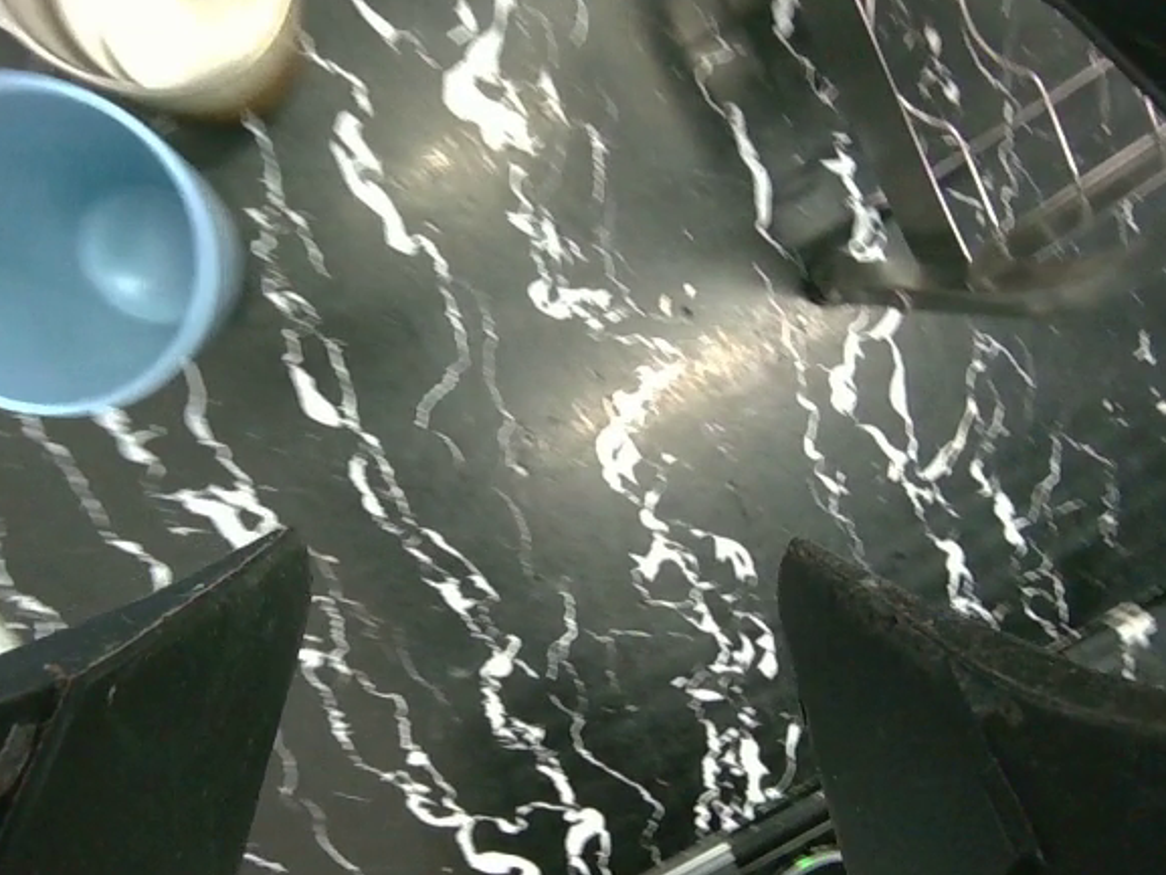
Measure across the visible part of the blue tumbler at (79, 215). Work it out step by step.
Actual size ≈ 7.7 cm
Endpoints: (79, 87), (79, 413)
Size in pixels = 413 − 87 = 326 px
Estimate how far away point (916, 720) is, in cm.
9.2
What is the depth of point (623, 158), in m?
0.309
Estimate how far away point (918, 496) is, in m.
0.372
